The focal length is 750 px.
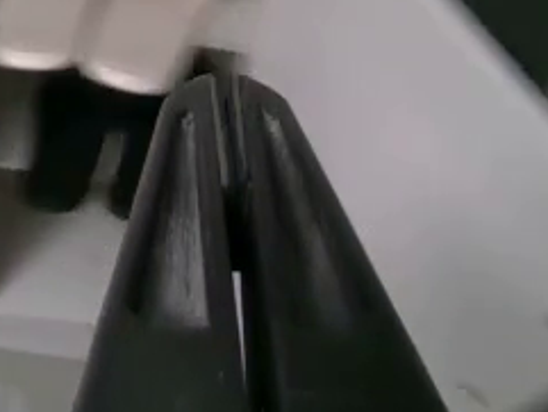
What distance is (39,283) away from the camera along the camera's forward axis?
0.939 meters

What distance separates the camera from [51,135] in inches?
30.29

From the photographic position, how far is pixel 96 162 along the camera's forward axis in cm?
78.6

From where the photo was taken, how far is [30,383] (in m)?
1.015

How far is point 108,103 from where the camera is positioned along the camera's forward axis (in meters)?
0.787

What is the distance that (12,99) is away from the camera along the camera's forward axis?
0.788 meters

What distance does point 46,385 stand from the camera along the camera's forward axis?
1017mm
